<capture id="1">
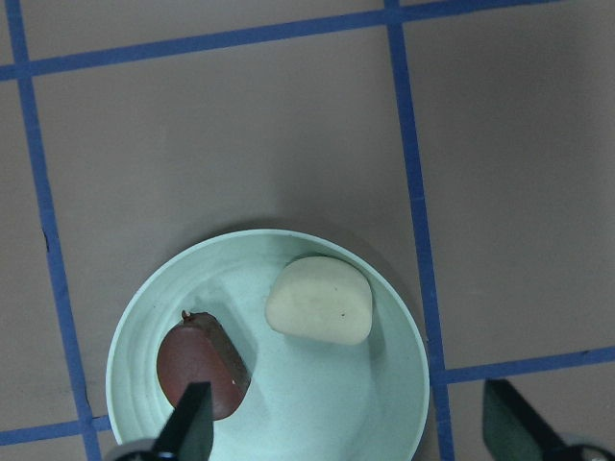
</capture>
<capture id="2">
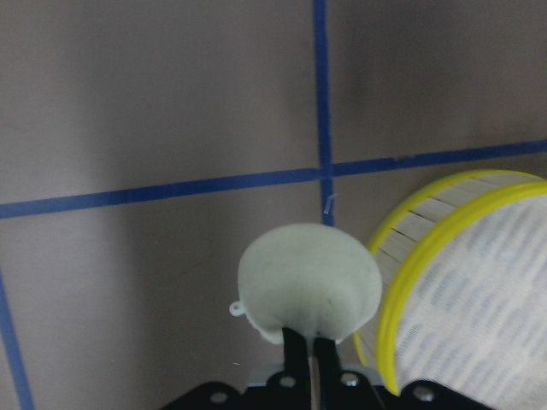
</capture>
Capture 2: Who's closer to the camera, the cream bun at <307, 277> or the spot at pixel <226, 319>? cream bun at <307, 277>
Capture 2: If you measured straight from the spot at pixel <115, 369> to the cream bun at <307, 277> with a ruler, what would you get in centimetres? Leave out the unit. 23.7
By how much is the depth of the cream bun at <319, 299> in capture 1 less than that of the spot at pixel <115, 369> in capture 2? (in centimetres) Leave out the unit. 5.2
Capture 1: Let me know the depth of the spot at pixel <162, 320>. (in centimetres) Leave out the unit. 28.4
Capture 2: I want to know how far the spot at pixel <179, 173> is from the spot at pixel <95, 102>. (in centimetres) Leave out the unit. 7.1
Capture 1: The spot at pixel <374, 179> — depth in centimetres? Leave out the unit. 28.8
